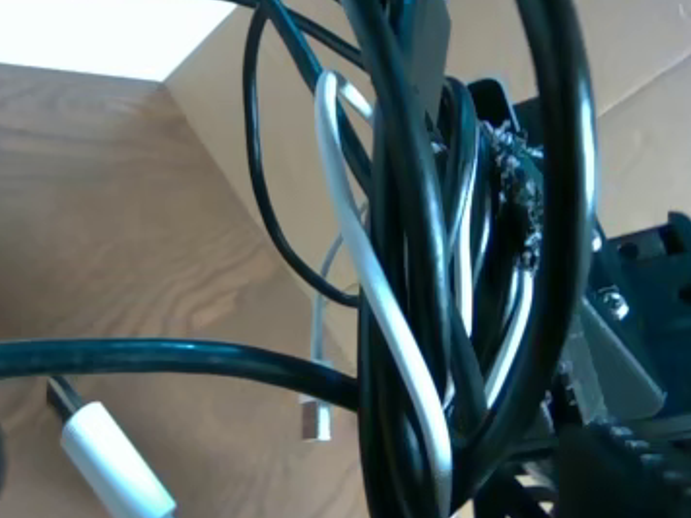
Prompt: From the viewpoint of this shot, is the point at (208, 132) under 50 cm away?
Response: no

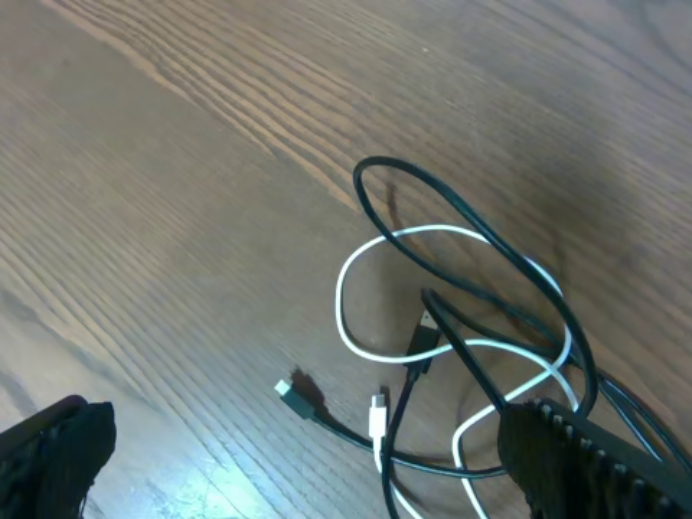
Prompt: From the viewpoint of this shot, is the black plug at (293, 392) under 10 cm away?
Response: no

